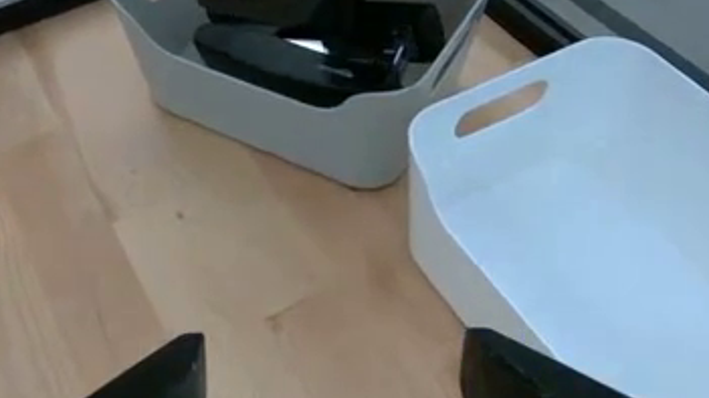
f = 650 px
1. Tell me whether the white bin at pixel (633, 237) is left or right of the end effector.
Right
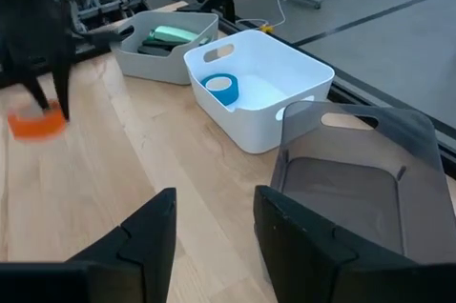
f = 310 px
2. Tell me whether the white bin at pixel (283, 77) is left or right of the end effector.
Right
